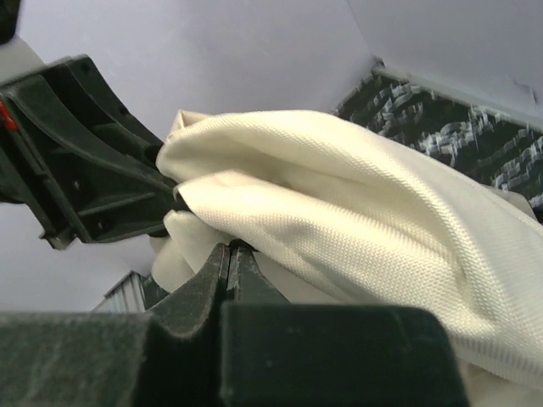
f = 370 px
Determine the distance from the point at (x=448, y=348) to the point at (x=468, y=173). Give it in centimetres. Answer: Around 59.4cm, point to point.
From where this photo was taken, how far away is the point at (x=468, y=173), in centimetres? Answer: 55.7cm or so.
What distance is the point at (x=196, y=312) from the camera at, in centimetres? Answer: About 7.6cm from the camera.
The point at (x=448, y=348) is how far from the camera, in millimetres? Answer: Its depth is about 33mm.
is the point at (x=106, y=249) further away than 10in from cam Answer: Yes.
